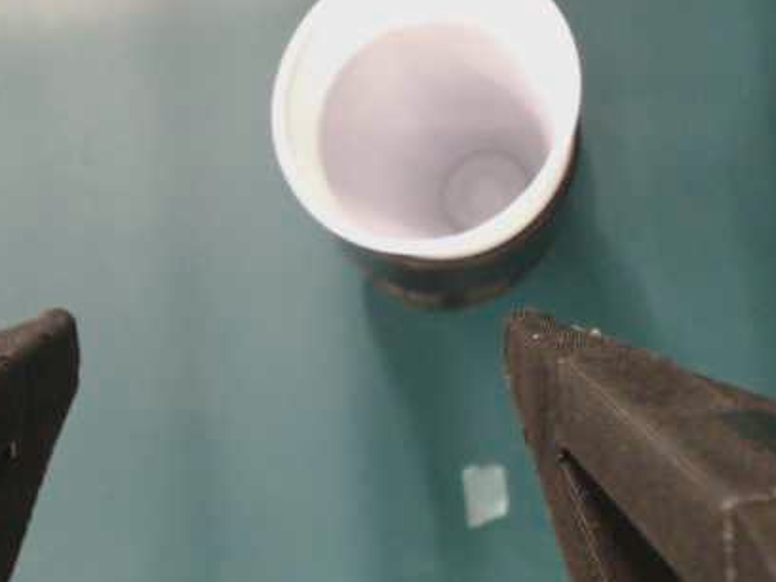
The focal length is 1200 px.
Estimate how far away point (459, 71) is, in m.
0.32
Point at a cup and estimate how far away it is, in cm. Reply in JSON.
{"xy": [428, 86], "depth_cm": 32.6}
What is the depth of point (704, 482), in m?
0.07
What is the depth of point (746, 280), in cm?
36.0
